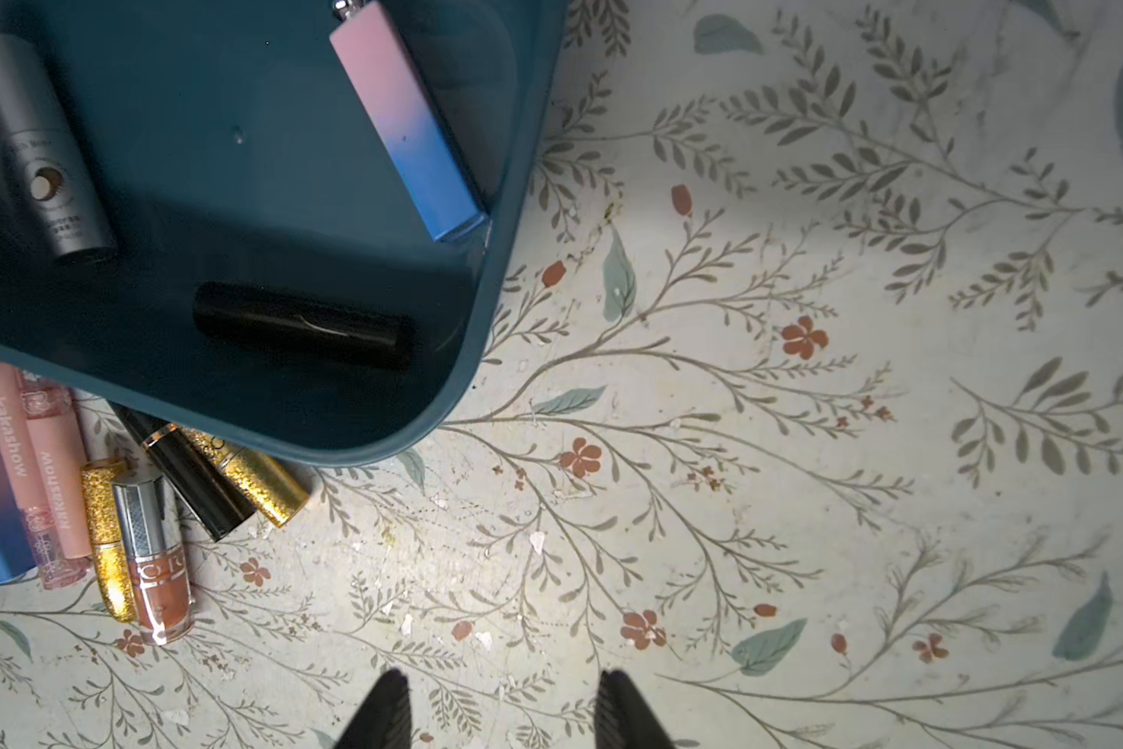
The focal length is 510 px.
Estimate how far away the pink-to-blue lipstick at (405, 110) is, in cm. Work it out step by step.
Real span ≈ 2.0 cm
Opposite edges: (374, 126), (429, 98)
Span in pixels = √((429 - 374)² + (126 - 98)²) = 62 px
Depth = focal length × real span / span in pixels = 510 × 2.0 / 62 = 16.5 cm
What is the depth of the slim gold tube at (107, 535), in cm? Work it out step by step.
Real span ≈ 7.0 cm
Opposite edges: (103, 460), (113, 617)
Span in pixels = √((113 - 103)² + (617 - 460)²) = 157 px
Depth = focal length × real span / span in pixels = 510 × 7.0 / 157 = 22.7 cm
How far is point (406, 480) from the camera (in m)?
0.222
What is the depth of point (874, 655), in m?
0.206
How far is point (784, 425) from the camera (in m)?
0.193
